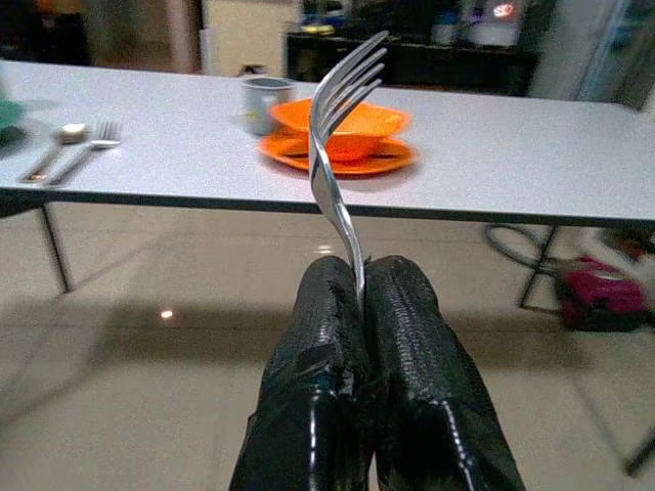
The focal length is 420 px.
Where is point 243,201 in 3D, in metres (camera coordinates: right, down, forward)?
(-0.092, -0.045, 0.467)

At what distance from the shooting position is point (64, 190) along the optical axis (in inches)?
17.71

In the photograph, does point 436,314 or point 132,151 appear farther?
point 132,151

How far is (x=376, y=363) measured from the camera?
68 mm

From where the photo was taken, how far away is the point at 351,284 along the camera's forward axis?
0.084 meters

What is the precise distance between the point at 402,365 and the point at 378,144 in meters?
0.519

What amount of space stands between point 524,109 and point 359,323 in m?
1.020

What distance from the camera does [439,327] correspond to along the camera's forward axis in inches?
2.74

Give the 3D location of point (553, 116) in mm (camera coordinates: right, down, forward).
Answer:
(502, -276, 914)

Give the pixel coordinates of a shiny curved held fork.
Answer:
(323, 185)

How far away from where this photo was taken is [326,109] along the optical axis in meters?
0.120

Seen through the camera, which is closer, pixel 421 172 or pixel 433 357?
pixel 433 357

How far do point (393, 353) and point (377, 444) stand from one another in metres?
0.014

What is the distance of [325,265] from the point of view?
0.286ft

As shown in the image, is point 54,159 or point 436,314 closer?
point 436,314

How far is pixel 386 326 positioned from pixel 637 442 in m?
1.262

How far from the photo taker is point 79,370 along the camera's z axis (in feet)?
3.350

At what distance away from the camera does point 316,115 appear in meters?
0.115
